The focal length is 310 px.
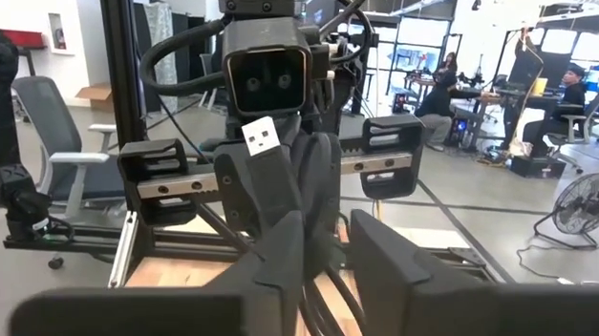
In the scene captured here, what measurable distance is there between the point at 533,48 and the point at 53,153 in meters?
5.284

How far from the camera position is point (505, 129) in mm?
4398

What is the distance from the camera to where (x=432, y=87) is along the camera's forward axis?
4853 mm

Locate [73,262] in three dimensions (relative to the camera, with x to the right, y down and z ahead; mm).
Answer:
(-1327, 557, 1786)

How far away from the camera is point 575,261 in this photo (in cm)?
231.7

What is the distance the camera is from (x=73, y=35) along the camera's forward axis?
4410 mm

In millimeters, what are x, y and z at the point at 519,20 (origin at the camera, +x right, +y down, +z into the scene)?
(3098, -2080, 4354)

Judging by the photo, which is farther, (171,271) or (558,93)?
(558,93)

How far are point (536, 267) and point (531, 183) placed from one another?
2.009 meters

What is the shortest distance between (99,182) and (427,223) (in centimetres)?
248.9

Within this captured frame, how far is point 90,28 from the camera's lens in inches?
178.25

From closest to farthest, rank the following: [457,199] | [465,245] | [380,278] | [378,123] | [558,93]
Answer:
[380,278] < [378,123] < [465,245] < [457,199] < [558,93]

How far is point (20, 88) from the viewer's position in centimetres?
146.2

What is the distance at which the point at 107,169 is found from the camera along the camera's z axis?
72.30 inches

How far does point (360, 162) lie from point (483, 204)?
3.474 m

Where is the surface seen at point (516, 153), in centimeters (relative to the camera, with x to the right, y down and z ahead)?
(299.7, -20.4, 425.9)

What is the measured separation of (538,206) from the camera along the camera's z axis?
317.3cm

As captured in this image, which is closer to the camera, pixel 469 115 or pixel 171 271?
pixel 171 271

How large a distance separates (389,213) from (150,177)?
2843 mm

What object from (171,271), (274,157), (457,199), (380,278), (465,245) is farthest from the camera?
(457,199)

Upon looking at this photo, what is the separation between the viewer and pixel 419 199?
10.328 ft

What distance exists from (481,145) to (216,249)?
16.583 ft

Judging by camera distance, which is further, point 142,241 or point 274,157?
point 142,241
